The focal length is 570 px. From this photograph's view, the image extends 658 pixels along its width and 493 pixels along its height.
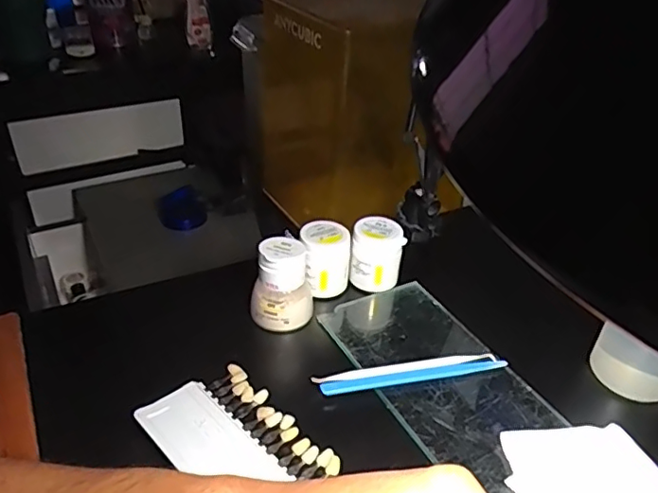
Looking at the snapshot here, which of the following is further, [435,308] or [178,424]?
[435,308]

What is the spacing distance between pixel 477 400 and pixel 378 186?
503 mm

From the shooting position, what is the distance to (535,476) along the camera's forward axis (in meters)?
0.347

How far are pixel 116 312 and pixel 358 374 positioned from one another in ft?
0.705

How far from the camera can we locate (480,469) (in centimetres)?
35.5

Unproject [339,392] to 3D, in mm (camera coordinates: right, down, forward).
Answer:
(7, 101, 394)

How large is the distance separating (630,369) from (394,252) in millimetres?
195

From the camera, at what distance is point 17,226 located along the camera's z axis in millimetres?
1176

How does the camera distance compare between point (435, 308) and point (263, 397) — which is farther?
point (435, 308)

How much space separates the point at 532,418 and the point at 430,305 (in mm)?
127

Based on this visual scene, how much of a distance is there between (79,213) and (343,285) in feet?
2.443

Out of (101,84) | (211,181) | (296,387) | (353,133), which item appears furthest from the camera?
(211,181)

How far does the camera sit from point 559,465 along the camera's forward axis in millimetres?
354

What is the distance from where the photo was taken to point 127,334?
48.9cm

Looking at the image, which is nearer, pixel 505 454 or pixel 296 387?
pixel 505 454

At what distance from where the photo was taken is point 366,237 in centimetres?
47.8

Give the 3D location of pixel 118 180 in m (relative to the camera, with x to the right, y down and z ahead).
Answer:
(-0.395, -0.124, 1.074)

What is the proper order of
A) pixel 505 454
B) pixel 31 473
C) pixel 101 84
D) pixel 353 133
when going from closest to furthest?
pixel 31 473 → pixel 505 454 → pixel 353 133 → pixel 101 84

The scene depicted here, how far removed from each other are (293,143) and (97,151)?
35.8cm

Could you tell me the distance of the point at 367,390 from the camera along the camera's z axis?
0.399m

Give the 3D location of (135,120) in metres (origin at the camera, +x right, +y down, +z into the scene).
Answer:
(-0.353, -0.230, 1.049)

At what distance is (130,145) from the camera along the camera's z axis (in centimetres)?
108.0

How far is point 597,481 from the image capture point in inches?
13.65
